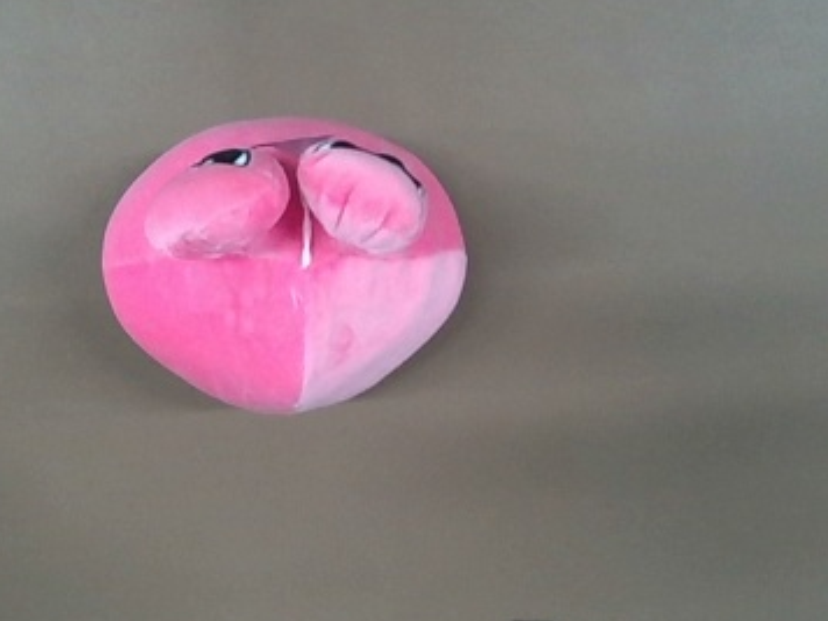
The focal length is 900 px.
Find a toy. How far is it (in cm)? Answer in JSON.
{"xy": [287, 254], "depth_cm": 38.6}
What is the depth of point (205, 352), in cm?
42.8
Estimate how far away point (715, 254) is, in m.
0.540
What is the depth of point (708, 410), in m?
0.559
